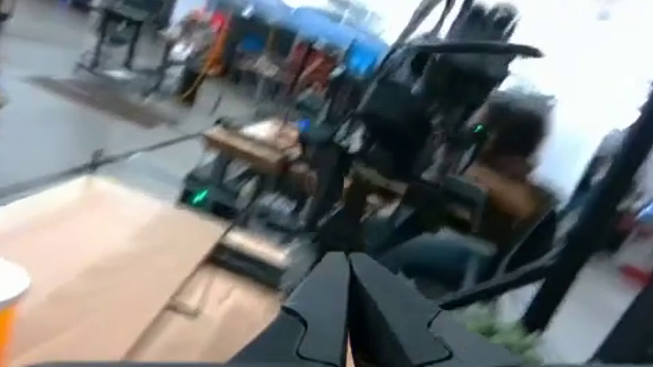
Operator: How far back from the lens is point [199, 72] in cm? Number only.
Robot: 542
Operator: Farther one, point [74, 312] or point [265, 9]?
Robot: point [265, 9]
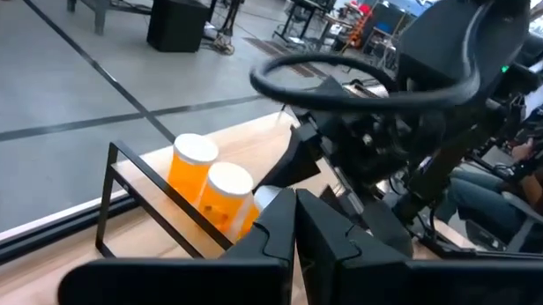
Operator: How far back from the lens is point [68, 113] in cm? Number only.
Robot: 188
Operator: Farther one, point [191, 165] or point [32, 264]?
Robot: point [32, 264]
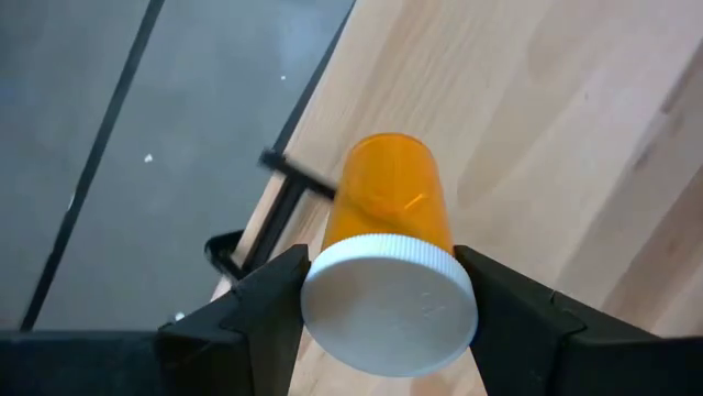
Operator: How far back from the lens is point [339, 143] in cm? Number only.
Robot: 25
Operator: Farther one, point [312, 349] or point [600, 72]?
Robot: point [312, 349]
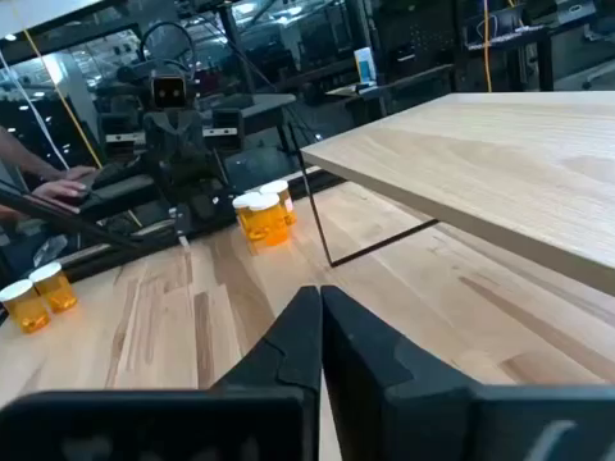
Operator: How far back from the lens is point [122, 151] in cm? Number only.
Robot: 53
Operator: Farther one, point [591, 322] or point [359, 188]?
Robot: point [359, 188]
